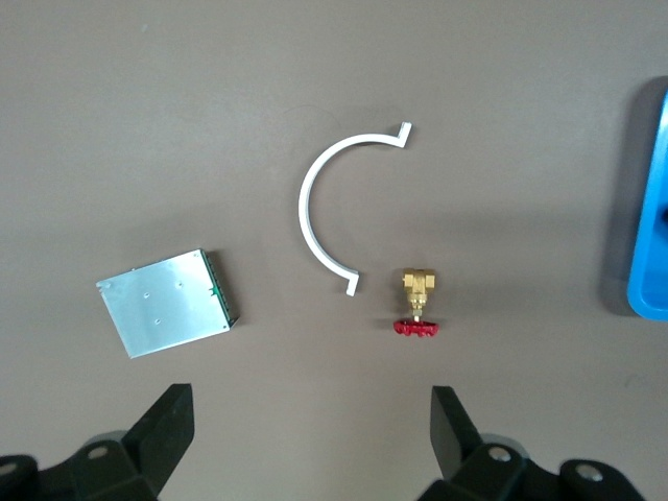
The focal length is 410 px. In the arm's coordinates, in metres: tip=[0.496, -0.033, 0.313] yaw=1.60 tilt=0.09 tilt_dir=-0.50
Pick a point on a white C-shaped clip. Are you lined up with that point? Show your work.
White C-shaped clip: pixel (351, 276)
Spot straight below the gripper: (340, 266)
Offset right in the image ≈ 0.013 m
Offset up in the image ≈ -0.010 m
Image right, in the arm's axes = (cos(yaw), sin(yaw)) = (cos(1.60), sin(1.60)) = (-0.029, 1.000)
Image up, in the arm's axes = (-sin(yaw), cos(yaw)) = (-1.000, -0.029)
Move = offset right × image right + offset up × image up = 0.013 × (-0.029, 1.000) + (-0.010) × (-1.000, -0.029) = (0.010, 0.013) m
Target = tip + move = (0.496, -0.033) + (0.010, 0.013) = (0.506, -0.020) m
Distance to move = √(0.010² + 0.013²) = 0.016 m
Lined up (within 0.02 m)? 0.016 < 0.02, so yes
